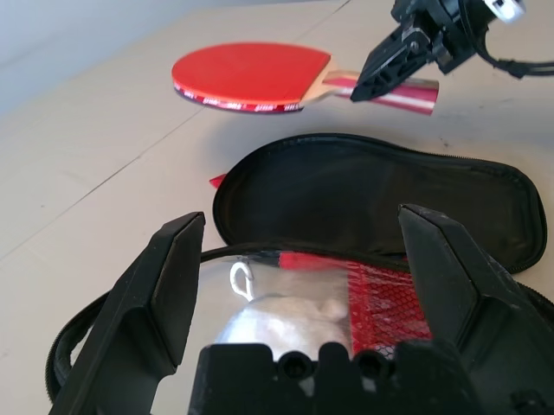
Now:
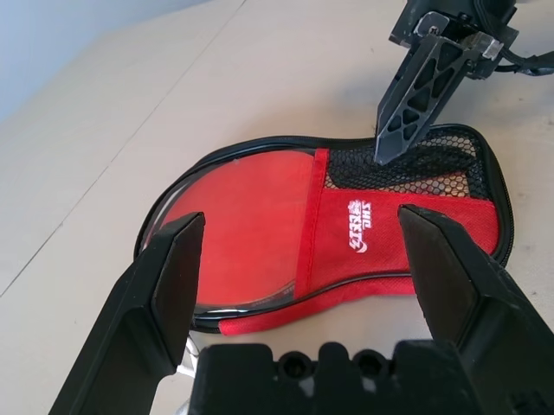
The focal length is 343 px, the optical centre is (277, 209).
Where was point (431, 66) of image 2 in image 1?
moved
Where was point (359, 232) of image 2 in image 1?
hidden
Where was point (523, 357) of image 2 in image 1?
on the gripper
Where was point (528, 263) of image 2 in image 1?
out of view
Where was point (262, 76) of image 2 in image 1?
hidden
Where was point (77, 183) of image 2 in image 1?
[152, 132]
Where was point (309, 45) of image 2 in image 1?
hidden
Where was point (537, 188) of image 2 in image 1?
out of view
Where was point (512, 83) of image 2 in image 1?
out of view
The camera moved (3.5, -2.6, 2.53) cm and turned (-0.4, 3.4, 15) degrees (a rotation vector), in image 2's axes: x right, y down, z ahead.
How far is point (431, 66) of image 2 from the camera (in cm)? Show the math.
In image 1: it moved, so can't triangulate
Depth by eye ≈ 20.5 cm
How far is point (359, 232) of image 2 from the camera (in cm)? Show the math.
In image 1: hidden, so can't triangulate
Depth by eye ≈ 22.7 cm
